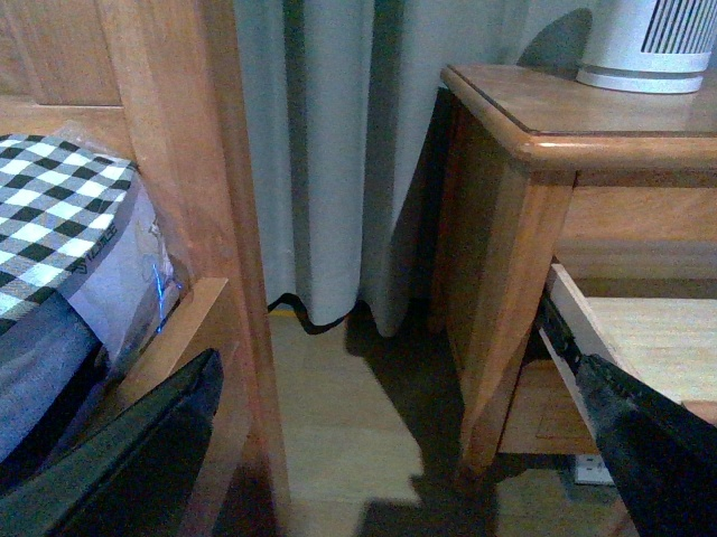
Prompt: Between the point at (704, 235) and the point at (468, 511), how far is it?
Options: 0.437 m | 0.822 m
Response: 0.437 m

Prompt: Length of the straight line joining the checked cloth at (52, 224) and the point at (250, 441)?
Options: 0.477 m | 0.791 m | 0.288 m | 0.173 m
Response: 0.288 m

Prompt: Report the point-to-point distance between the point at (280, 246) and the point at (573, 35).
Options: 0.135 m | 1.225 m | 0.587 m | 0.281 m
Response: 0.587 m

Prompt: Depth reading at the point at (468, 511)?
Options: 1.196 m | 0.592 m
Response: 0.592 m

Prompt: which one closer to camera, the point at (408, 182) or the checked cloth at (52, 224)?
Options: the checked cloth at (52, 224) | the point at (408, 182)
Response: the checked cloth at (52, 224)

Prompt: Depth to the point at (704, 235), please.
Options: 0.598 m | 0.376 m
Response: 0.376 m

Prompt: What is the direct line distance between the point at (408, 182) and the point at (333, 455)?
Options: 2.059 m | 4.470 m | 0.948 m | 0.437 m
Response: 0.437 m

